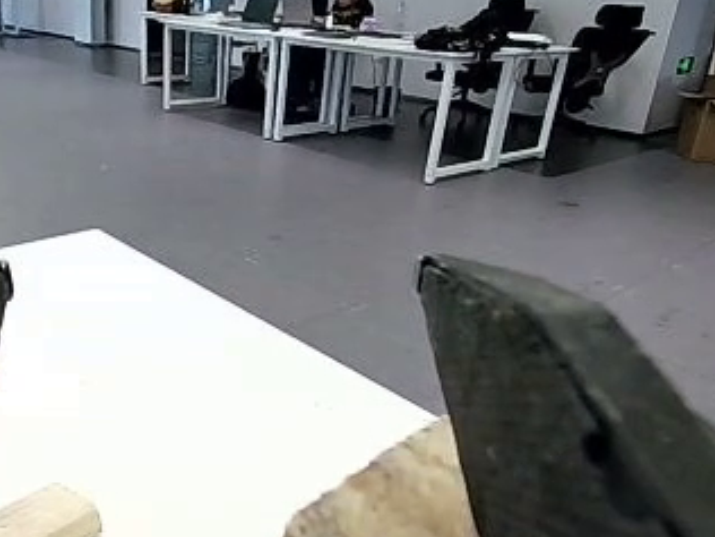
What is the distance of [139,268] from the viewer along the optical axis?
67.5 centimetres

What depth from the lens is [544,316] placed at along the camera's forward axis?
0.07m

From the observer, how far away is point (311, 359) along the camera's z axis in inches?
22.27

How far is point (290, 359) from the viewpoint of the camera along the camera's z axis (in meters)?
0.56

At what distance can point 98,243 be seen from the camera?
2.363 feet

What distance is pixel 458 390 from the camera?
0.297 ft

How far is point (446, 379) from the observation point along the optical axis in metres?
0.09

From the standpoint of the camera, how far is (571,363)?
0.07 m
